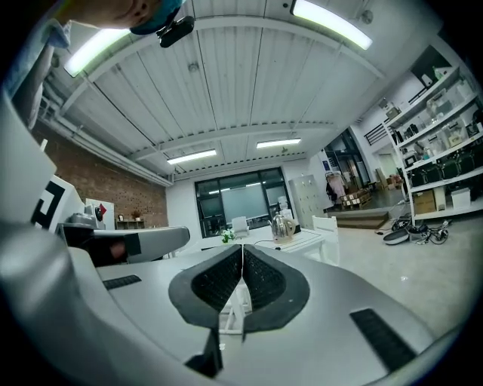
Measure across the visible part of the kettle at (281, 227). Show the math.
True span ≈ 18.4 cm
Edge pixels: (271, 231), (295, 224)
Span in the image = √((295 − 271)² + (231 − 224)²) = 25 px
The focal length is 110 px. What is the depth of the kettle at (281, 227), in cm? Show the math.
Depth = focal length × true span / span in the image = 110 × 18.4 / 25 = 81.0 cm
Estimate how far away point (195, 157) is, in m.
2.475
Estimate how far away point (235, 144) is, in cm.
299.0
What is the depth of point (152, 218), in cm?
285.9
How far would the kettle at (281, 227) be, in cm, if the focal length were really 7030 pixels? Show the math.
Depth = focal length × true span / span in the image = 7030 × 18.4 / 25 = 5174.1 cm
